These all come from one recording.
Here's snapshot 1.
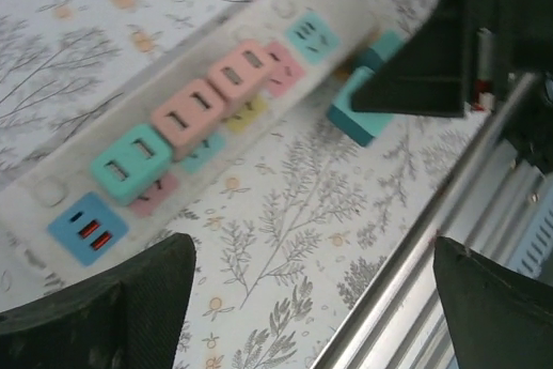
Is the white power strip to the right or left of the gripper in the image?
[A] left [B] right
A
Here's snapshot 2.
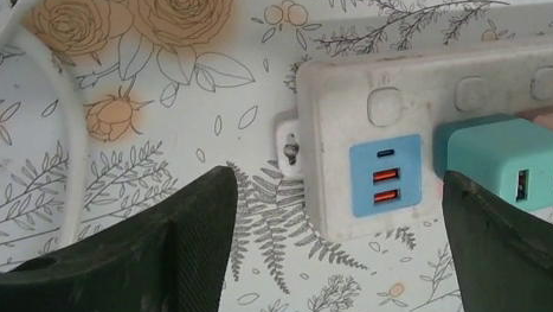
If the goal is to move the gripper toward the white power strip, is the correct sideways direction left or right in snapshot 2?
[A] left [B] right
B
